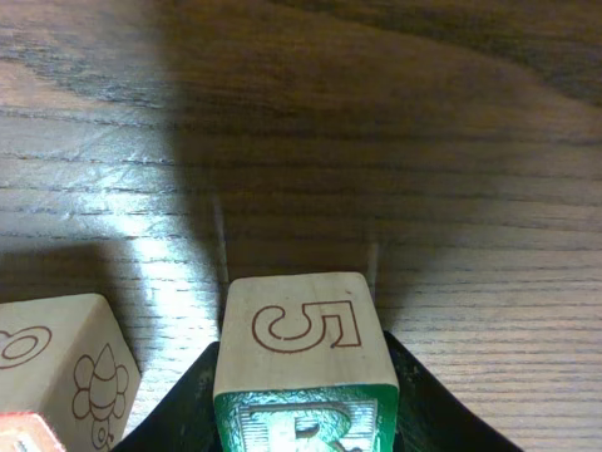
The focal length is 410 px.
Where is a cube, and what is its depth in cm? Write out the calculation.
Pixel: (304, 381)
Edges: (218, 362), (390, 362)
Apparent size = 390 - 218 = 172 px
True size ~ 3.2 cm
Depth = focal length * true size / apparent size = 410 * 3.2 / 172 = 7.6 cm
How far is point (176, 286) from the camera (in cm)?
9.0
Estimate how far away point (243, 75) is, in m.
0.070
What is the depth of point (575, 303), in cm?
9.7
